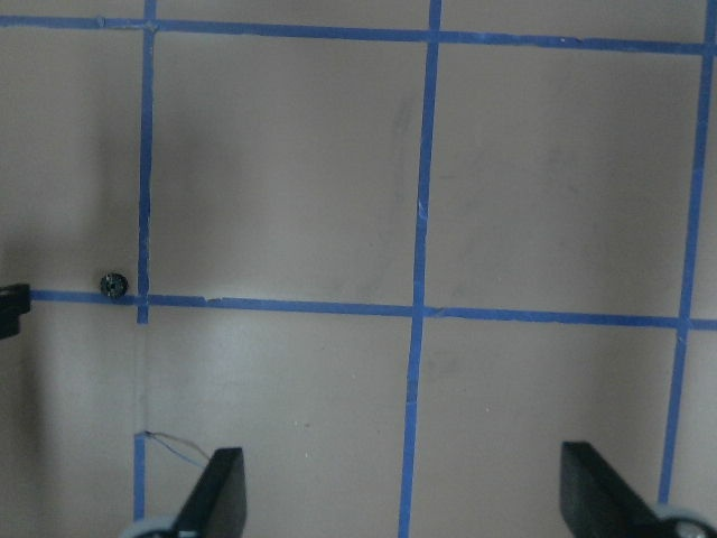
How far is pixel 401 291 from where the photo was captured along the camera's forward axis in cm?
46.5

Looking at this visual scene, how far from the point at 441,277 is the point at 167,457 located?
0.986ft

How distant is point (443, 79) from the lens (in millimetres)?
448

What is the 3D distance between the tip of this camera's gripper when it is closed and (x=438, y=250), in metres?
0.315

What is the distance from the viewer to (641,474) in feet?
1.575

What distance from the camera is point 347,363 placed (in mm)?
471

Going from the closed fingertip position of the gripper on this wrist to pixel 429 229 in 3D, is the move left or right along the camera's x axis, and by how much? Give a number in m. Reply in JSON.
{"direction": "right", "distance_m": 0.049}

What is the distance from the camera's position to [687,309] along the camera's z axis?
0.465 meters

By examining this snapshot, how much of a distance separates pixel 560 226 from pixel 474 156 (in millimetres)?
99

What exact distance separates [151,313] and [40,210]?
0.132 metres

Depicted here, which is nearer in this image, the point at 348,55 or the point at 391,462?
the point at 348,55

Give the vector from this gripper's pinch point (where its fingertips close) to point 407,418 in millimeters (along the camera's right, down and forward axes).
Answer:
(31, 79, 315)

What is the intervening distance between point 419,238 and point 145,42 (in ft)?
0.952

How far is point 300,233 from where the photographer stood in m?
0.460

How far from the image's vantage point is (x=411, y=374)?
47.2cm

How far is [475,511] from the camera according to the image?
483 millimetres

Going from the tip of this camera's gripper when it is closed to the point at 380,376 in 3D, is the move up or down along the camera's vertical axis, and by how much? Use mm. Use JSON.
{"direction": "down", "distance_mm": 39}

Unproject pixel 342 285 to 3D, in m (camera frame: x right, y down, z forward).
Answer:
(-0.017, 0.014, 0.464)

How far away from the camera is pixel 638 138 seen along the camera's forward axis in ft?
1.482

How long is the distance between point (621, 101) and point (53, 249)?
0.514 metres

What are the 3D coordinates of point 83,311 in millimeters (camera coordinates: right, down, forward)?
(-249, 38, 466)

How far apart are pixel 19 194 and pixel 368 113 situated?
12.38 inches

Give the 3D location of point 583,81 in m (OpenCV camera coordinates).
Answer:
(0.191, -0.162, 0.447)
